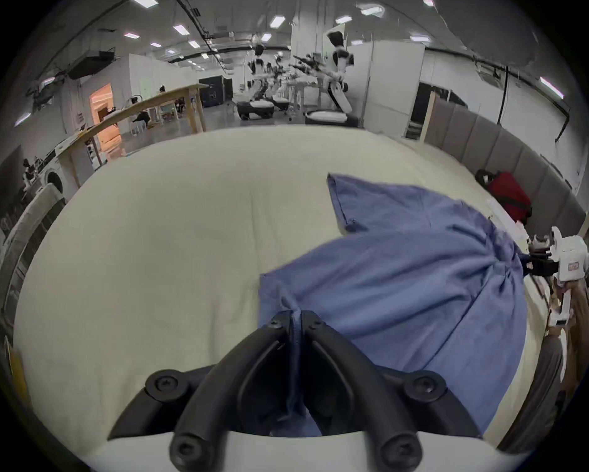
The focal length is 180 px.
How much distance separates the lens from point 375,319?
0.146m

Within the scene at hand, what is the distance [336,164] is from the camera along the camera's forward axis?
40.0 cm

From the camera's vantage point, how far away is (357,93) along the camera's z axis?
8.140 ft

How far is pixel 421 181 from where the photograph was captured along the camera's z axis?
0.397m

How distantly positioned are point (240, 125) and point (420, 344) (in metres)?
3.461

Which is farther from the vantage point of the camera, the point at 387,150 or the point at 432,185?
the point at 387,150

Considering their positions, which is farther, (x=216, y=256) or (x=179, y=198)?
(x=179, y=198)

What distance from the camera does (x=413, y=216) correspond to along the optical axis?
26.6 centimetres

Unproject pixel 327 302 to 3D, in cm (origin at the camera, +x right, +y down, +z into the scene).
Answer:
(3.2, 6.3, 15.9)

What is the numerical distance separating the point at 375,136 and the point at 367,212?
0.698 m

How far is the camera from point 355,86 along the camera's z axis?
2438 millimetres

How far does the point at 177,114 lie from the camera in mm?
3911

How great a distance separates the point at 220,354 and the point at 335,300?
117 mm

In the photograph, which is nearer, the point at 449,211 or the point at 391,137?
the point at 449,211

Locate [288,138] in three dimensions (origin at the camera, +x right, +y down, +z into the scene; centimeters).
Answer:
(-2.2, -32.9, 54.3)

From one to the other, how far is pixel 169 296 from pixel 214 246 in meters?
0.083

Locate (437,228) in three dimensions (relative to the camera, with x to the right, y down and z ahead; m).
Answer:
(0.256, -0.014, 0.248)

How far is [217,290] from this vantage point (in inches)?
6.58

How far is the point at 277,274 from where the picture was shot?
0.181 metres

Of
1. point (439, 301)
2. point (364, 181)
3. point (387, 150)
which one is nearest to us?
point (439, 301)

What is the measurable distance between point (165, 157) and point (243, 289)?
1.873ft

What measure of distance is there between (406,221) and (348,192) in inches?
4.53

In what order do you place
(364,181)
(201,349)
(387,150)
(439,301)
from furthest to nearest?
(387,150) → (364,181) → (439,301) → (201,349)
